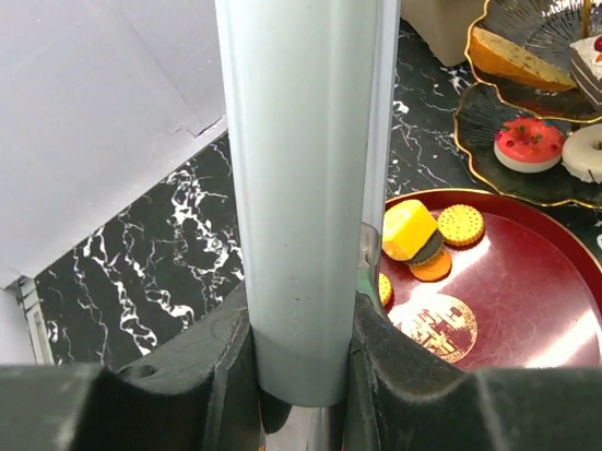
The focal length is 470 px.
What depth would a depth sensor at the camera report for the point at column 600, row 150, in mm? A rough figure will do. Spell it out.
Answer: Four hundred seventy-one millimetres
Find the depth of the point at column 547, row 103. (in mm) A rough figure will do. Spell it out.
Answer: Three hundred ninety-four millimetres
Is it the point at column 509, row 33 or the point at column 69, row 420 that's closer to the camera?
Answer: The point at column 69, row 420
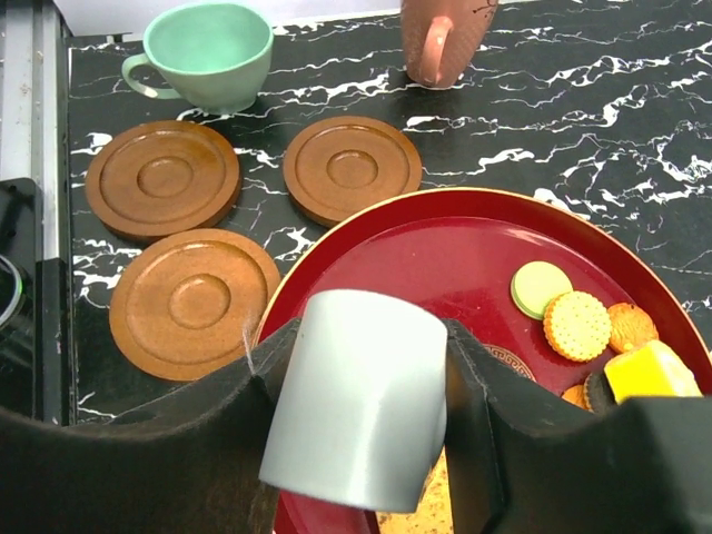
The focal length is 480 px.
What depth would a depth sensor at the camera report for the point at column 464, row 217, in mm? A rough figure will do. Spell it out.
Answer: Three hundred seventy-one millimetres
Find the depth of the point at column 700, row 141. (in mm) A rough figure will do. Spell it out.
Answer: Four hundred thirty-two millimetres
Is it the point at column 501, row 56 or the point at column 536, row 312 that's closer to the camera?
Answer: The point at column 536, row 312
